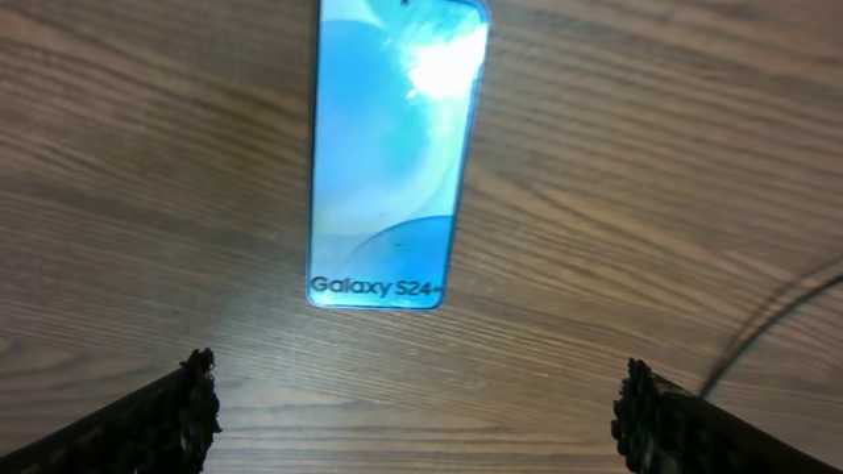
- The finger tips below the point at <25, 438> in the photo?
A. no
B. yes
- A.
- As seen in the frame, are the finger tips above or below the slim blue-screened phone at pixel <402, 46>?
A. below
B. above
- A.
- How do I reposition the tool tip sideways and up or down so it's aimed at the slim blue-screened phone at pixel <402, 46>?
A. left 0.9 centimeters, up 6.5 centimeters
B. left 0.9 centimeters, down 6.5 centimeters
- A.
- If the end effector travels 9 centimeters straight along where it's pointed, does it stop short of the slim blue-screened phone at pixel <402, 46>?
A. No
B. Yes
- B.
